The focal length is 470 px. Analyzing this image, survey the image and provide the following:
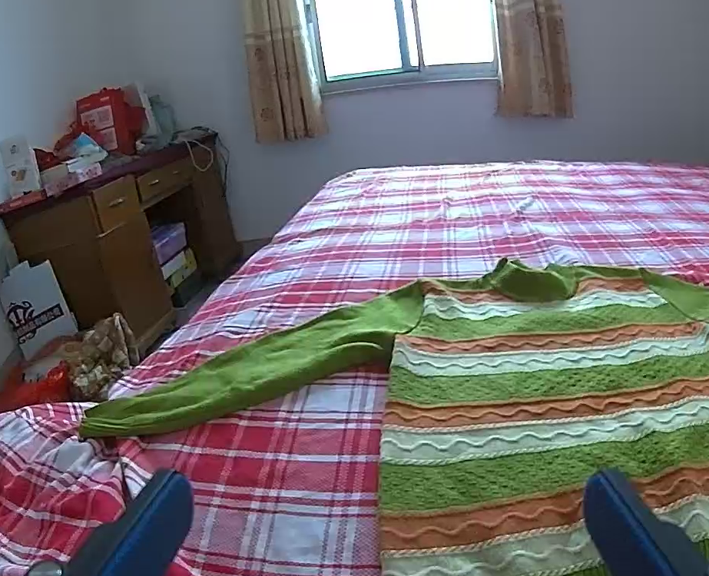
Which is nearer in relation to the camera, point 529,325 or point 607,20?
point 529,325

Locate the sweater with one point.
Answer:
(582, 422)

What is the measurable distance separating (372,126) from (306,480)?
87.10 inches

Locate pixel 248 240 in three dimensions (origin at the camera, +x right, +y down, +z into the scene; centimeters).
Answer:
(-62.1, -28.2, 269.9)

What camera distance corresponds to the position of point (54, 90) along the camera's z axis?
184.1 centimetres

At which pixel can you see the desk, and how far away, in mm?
[120,245], 1667 mm

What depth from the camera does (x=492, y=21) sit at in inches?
78.62

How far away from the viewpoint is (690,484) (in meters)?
0.27

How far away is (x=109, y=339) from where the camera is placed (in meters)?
1.56

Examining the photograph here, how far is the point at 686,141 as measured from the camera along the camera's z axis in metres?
1.96

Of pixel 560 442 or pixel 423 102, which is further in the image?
pixel 423 102

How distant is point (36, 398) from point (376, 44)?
224.2cm

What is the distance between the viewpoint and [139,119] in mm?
2197

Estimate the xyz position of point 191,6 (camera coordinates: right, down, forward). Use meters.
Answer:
(-0.927, -1.603, 2.189)

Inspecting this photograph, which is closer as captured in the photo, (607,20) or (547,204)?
(547,204)

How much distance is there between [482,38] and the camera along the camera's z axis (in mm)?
2129

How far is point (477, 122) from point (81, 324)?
207.2 cm

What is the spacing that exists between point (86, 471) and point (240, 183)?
2.34m

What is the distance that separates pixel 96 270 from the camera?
161.0cm
